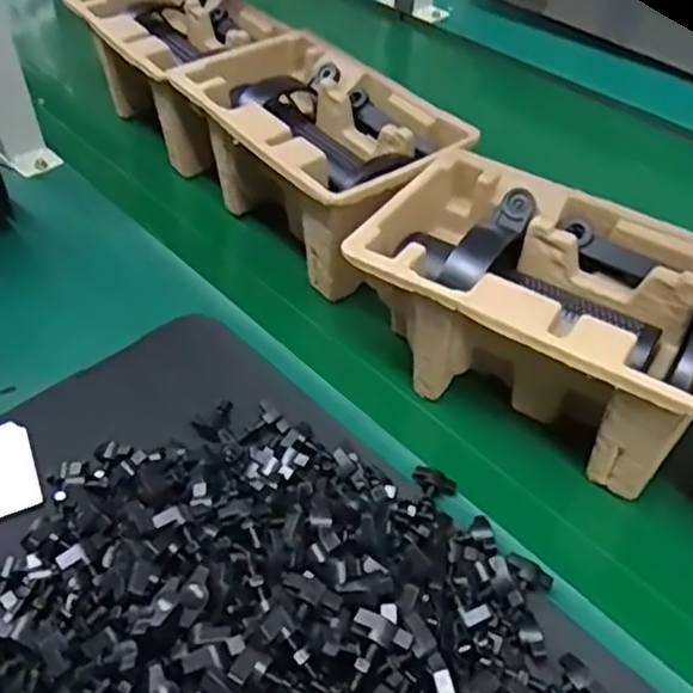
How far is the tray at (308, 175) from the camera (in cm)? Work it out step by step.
Endpoints: (177, 67), (365, 221)
Actual size ≈ 20.1 cm
Size in pixels = √((365 - 177)² + (221 - 67)²) = 243 px
Focal length ≈ 740 px
Depth = focal length · actual size / size in pixels = 740 · 20.1 / 243 = 61.2 cm
